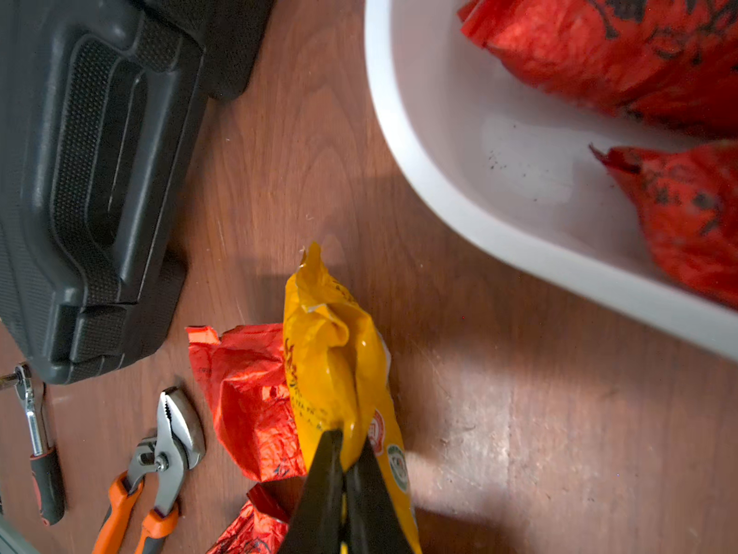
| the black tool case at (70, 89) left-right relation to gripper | left |
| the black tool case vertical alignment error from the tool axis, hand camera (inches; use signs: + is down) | -4 |
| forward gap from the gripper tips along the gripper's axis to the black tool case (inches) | 3 |
